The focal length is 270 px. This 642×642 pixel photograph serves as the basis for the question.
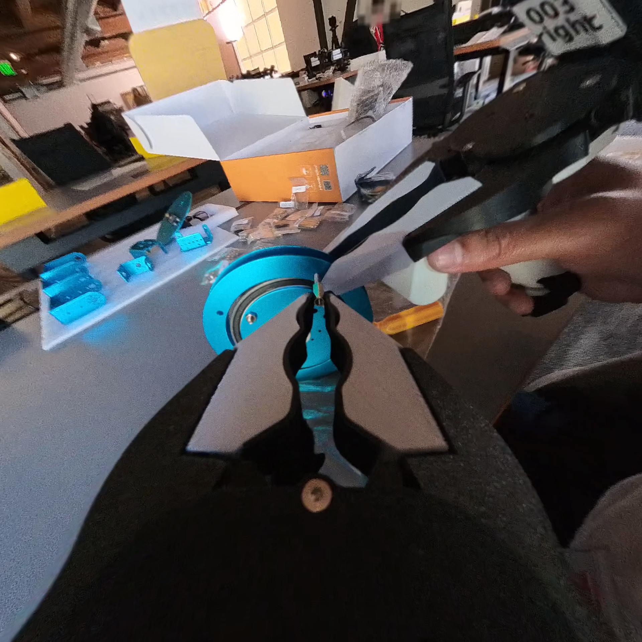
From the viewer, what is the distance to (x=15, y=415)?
285 mm

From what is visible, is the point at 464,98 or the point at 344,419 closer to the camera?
the point at 344,419

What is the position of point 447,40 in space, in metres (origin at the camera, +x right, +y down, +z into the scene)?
(0.754, -1.667, 1.600)

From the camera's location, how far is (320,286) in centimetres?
15.6

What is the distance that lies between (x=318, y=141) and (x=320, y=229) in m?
0.274

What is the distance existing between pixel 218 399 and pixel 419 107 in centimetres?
251.1

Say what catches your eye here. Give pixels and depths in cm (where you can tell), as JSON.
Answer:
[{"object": "grey table", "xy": [104, 399], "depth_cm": 27.3}, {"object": "blue round disc assembly", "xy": [264, 274], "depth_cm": 16.4}, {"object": "small brass standoff", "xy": [317, 288]}, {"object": "orange-and-white box", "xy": [278, 177], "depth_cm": 51.2}]

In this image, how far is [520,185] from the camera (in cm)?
10.7

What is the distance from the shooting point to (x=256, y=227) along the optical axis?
0.490m

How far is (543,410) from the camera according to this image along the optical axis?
35.3 centimetres

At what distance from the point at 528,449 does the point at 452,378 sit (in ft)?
0.691

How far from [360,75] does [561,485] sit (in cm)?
78.5

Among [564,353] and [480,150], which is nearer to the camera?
[480,150]

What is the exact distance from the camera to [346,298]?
0.587ft

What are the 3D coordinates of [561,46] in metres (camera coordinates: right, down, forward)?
(0.107, -0.122, 0.120)

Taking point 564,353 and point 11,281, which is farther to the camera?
point 11,281

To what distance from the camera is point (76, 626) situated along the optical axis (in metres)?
0.038

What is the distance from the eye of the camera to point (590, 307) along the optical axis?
1109 mm
